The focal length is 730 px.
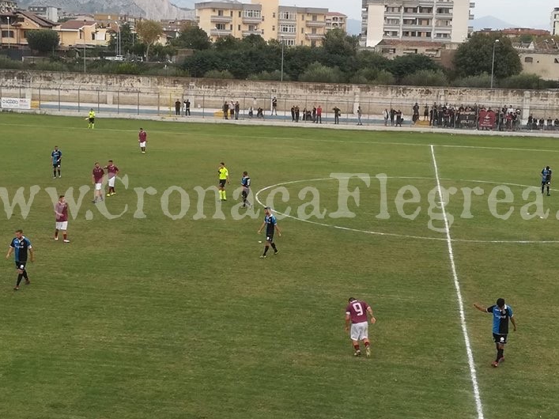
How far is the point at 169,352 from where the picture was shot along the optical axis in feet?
47.5

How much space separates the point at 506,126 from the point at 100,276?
5429 centimetres

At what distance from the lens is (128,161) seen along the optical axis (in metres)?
39.5

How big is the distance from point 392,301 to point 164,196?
14.6m

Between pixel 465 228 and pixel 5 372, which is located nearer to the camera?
pixel 5 372

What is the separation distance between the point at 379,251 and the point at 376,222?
13.8ft

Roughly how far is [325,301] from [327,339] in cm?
248

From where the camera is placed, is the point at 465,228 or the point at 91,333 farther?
the point at 465,228

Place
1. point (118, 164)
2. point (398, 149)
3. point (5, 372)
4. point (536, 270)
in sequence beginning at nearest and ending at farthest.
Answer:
point (5, 372), point (536, 270), point (118, 164), point (398, 149)

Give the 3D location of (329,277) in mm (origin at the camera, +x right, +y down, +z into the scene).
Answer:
(1356, 1839, 19897)

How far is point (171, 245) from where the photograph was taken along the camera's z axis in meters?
22.7

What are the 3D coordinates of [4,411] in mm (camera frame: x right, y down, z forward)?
(-4468, 3280, 11872)

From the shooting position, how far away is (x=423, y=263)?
21.5 m

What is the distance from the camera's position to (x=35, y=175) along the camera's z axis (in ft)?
111

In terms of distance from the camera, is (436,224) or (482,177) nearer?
(436,224)

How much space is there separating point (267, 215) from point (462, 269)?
585cm

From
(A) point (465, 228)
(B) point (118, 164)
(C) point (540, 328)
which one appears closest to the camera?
(C) point (540, 328)

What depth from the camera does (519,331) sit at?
1636 cm

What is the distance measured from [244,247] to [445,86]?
58.7 meters

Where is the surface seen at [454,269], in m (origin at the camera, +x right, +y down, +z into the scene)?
(5.03, 1.72, 21.05)

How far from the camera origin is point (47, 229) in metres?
24.1

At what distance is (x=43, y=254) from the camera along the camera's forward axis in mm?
21252

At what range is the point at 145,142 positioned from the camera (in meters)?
42.3
